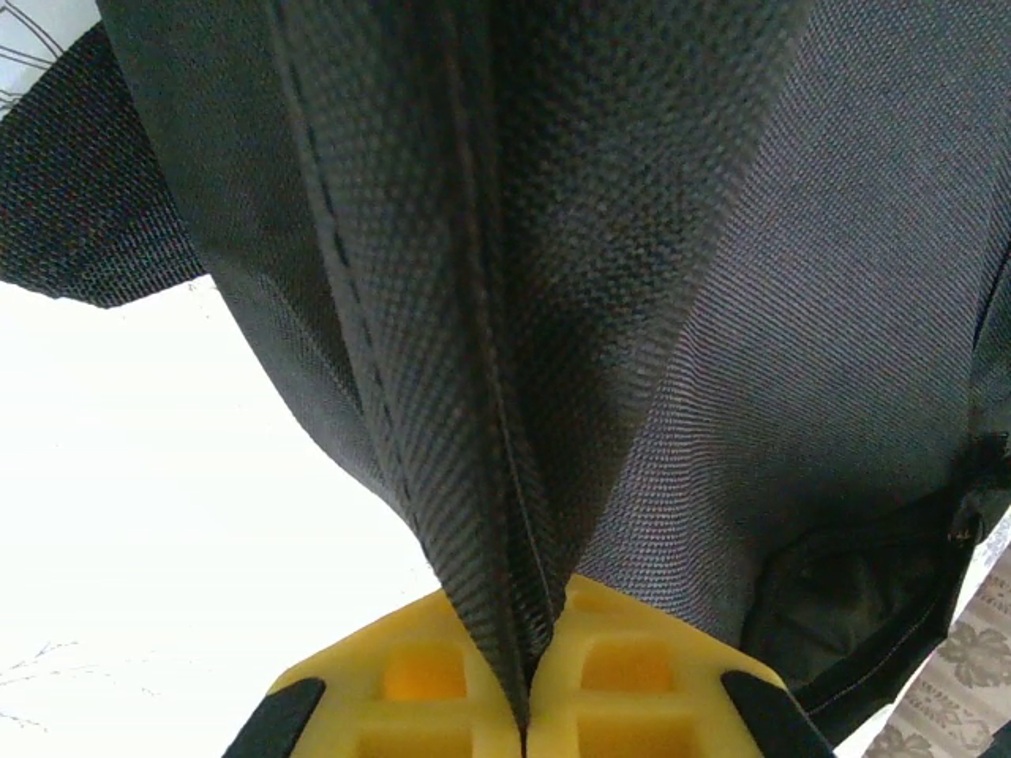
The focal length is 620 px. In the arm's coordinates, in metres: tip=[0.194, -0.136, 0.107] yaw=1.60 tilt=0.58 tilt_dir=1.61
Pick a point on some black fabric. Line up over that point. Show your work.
Black fabric: pixel (92, 232)
Spot straight below the gripper: (324, 381)
Offset right in the image ≈ -0.042 m
Offset up in the image ≈ 0.048 m
Image right, in the arm's axes = (cos(yaw), sin(yaw)) = (cos(1.60), sin(1.60)) = (-0.029, 1.000)
Image up, in the arm's axes = (-sin(yaw), cos(yaw)) = (-1.000, -0.029)
Move = offset right × image right + offset up × image up = -0.042 × (-0.029, 1.000) + 0.048 × (-1.000, -0.029) = (-0.047, -0.043) m
Goal = tip + move = (0.194, -0.136) + (-0.047, -0.043) = (0.147, -0.179) m
Distance to move = √((-0.047)² + (-0.043)²) = 0.064 m
Lined up before the move (within 0.02 m)? 0.064 ≥ 0.02, so no
